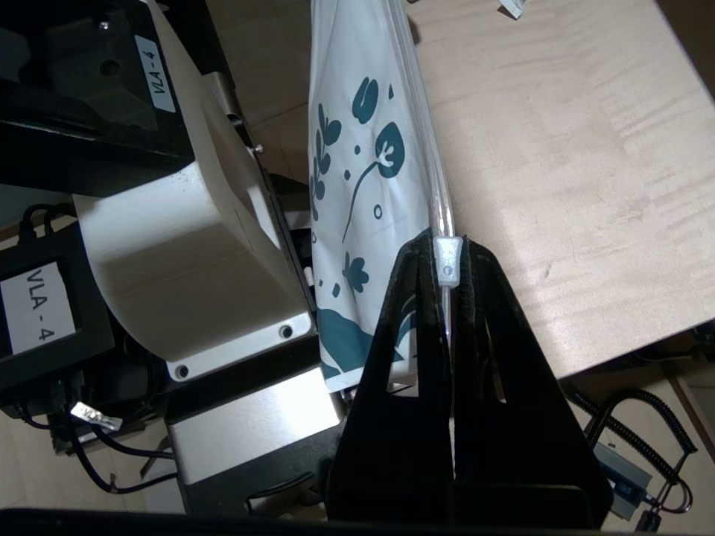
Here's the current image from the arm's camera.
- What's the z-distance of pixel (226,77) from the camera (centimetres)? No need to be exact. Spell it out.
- Fifty centimetres
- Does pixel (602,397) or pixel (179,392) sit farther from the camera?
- Pixel (602,397)
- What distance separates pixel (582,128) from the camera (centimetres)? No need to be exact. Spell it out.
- Thirty-four centimetres
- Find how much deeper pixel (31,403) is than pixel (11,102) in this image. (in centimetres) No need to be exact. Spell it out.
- Twenty-eight centimetres
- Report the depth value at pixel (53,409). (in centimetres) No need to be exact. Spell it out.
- Forty-four centimetres
